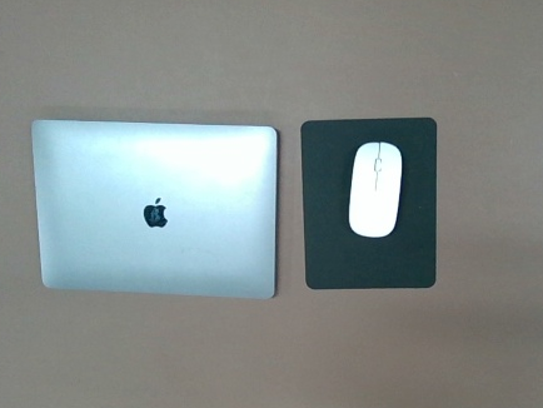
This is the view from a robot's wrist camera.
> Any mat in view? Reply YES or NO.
YES.
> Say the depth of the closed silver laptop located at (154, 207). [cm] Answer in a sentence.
The distance from the camera to the closed silver laptop located at (154, 207) is 60.2 centimetres.
